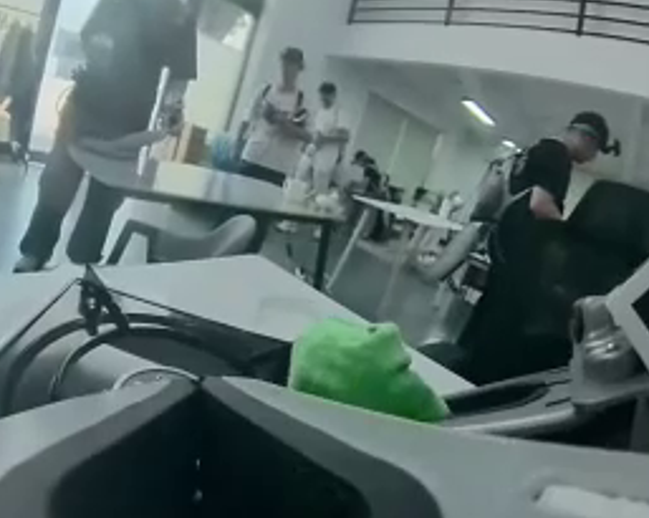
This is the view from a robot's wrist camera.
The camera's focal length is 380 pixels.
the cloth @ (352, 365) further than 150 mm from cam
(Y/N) Y
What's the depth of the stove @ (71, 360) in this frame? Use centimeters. It's about 19.4 cm away.
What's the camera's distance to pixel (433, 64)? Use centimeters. Looks like 409.0 cm.
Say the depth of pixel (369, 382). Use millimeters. Roughly 193 mm.
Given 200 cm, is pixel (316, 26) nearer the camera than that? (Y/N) N
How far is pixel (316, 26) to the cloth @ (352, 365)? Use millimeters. It's about 5232 mm.
